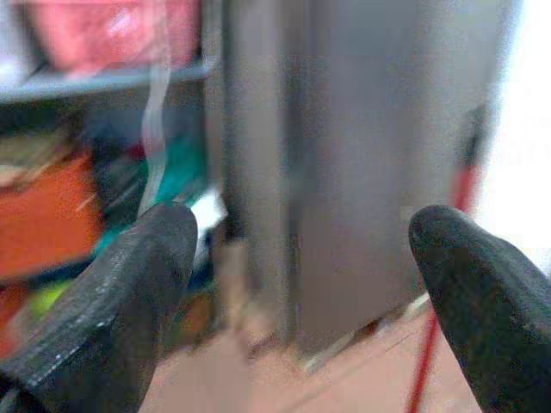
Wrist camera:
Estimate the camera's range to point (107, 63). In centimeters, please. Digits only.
65.4

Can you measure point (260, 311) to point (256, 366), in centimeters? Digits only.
16.3

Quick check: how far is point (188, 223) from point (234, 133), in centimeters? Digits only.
72.8

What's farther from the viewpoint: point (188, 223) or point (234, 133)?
point (234, 133)

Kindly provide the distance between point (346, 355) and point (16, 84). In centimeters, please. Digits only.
103.3

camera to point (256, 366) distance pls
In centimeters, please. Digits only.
103.7

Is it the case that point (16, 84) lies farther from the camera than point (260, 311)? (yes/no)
no

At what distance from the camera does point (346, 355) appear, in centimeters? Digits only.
105.0

